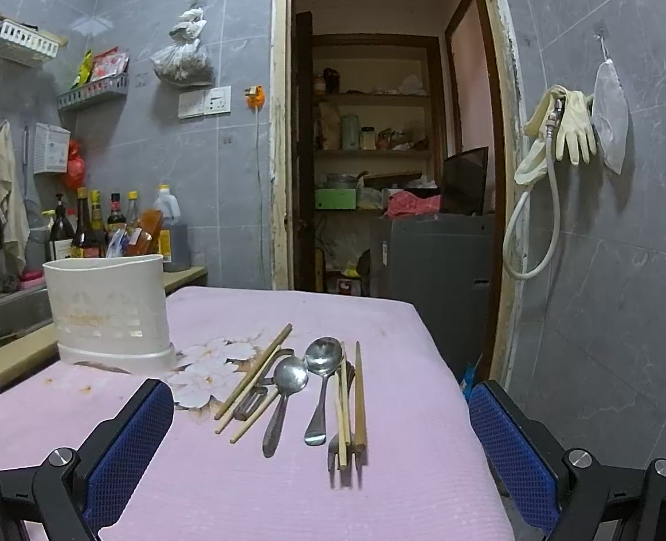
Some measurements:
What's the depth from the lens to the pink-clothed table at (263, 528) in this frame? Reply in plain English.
About 16.3 cm.
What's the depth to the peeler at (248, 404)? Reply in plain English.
Approximately 30.6 cm.
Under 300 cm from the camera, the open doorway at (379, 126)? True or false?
True
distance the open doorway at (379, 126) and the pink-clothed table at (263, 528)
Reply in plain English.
About 233.4 cm, straight-line.
